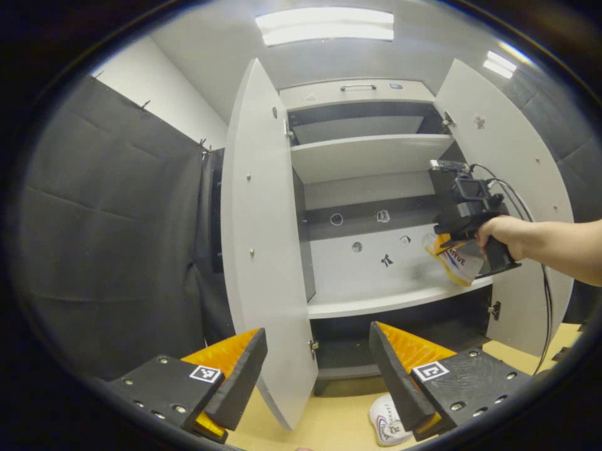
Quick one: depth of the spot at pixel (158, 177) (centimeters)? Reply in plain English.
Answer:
The range from the camera to the spot at pixel (158, 177) is 88.6 cm.
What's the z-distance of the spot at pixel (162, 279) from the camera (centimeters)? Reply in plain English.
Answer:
Relative to the camera, the spot at pixel (162, 279) sits at a depth of 76.8 cm.
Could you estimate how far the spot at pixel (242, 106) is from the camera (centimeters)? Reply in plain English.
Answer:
The camera is separated from the spot at pixel (242, 106) by 23.8 cm.
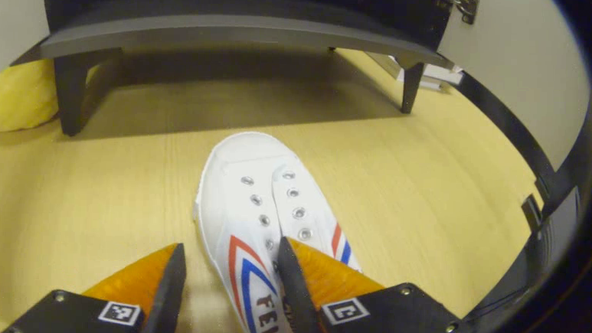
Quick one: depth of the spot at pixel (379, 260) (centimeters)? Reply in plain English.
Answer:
The range from the camera to the spot at pixel (379, 260) is 19.3 cm.
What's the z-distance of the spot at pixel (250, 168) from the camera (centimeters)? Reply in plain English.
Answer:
Relative to the camera, the spot at pixel (250, 168) sits at a depth of 18.1 cm.
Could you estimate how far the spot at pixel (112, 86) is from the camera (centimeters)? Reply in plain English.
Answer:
The camera is separated from the spot at pixel (112, 86) by 23.0 cm.
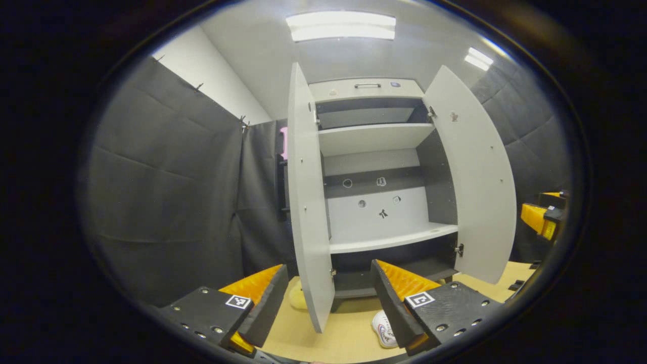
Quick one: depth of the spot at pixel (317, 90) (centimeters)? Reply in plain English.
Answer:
The range from the camera to the spot at pixel (317, 90) is 62.2 cm.
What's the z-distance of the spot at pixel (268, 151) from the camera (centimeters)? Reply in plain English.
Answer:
Relative to the camera, the spot at pixel (268, 151) sits at a depth of 96.7 cm.
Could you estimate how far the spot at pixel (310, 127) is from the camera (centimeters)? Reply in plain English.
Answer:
The camera is separated from the spot at pixel (310, 127) by 44.7 cm.
